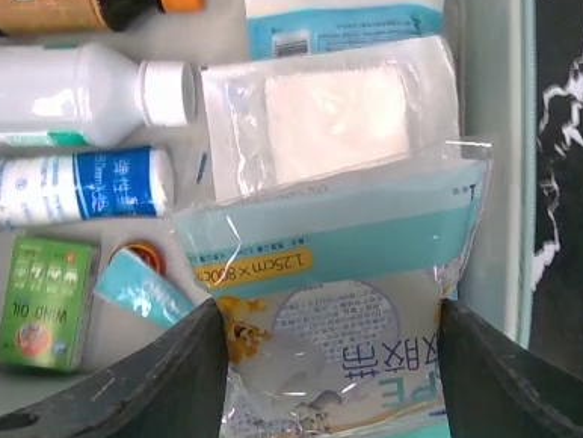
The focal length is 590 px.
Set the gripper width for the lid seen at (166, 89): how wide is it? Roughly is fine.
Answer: 1in
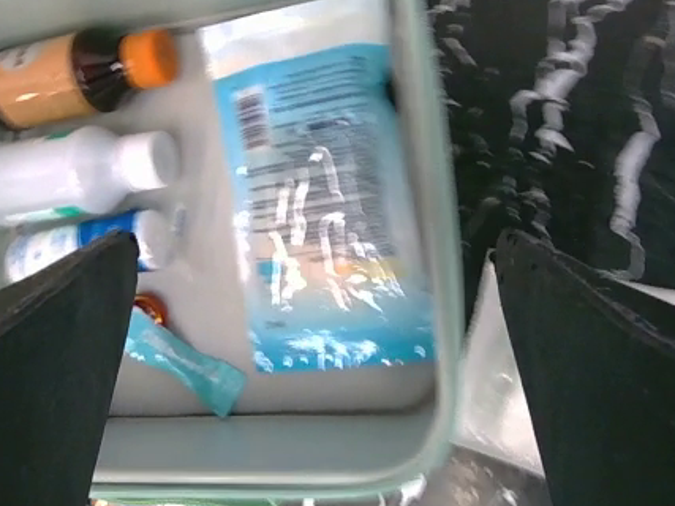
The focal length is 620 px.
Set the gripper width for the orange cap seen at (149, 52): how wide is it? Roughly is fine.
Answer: 1in
